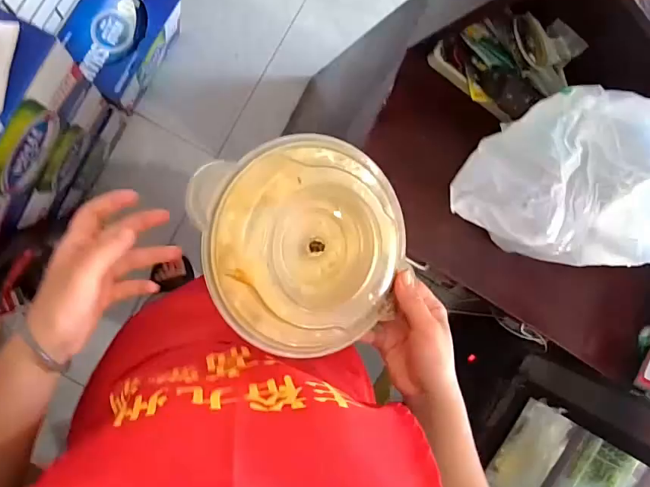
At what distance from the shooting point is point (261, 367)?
0.383 m

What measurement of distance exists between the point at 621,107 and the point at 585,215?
16.4 cm

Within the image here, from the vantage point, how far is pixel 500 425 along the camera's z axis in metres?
1.228

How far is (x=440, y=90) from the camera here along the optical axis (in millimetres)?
638

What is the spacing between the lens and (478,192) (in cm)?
52.0

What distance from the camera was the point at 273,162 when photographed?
0.347 meters

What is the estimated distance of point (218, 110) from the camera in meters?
1.246

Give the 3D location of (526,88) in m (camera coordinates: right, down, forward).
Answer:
(0.286, -0.200, 0.574)

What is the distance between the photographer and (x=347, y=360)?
0.559 m

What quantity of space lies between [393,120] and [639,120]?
0.344 meters

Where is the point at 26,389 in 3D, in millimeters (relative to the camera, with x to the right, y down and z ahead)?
(-221, 120, 292)

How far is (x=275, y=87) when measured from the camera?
51.16 inches

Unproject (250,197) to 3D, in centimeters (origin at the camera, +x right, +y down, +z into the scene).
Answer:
(-5.4, -3.3, 33.4)

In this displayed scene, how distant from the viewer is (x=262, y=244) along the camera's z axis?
33.4 cm
